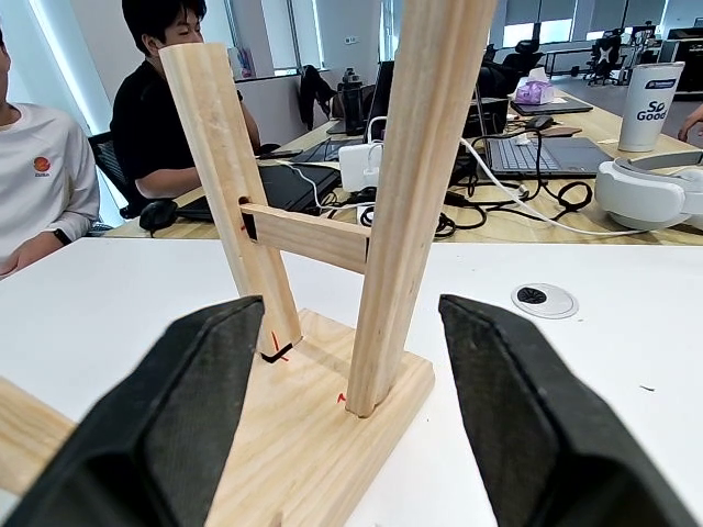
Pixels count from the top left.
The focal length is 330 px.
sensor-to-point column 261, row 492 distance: 18.0 centimetres
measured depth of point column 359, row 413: 21.2 centimetres
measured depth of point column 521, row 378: 5.8 centimetres
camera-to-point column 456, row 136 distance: 12.9 centimetres
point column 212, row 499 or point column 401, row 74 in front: Point column 212, row 499
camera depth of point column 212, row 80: 19.9 centimetres
